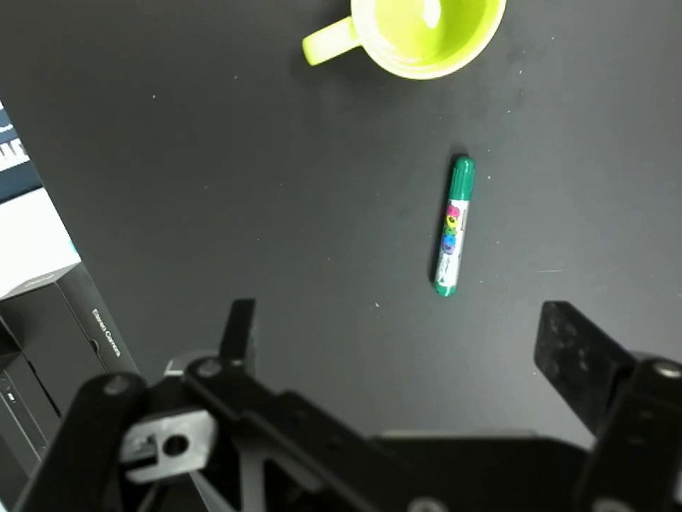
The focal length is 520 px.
Q: What's the 3D distance the spot at pixel (290,297) to the cup at pixel (424,43)?
A) 0.242 m
B) 0.521 m
A: A
Q: How far back from the lens is the spot at pixel (210,68)?
A) 0.253 m
B) 0.650 m
C) 0.158 m
D) 0.406 m
A: D
Q: I'm trying to tell which is farther from the camera, the cup at pixel (424,43) or the spot at pixel (674,305).
A) the spot at pixel (674,305)
B) the cup at pixel (424,43)
A: A
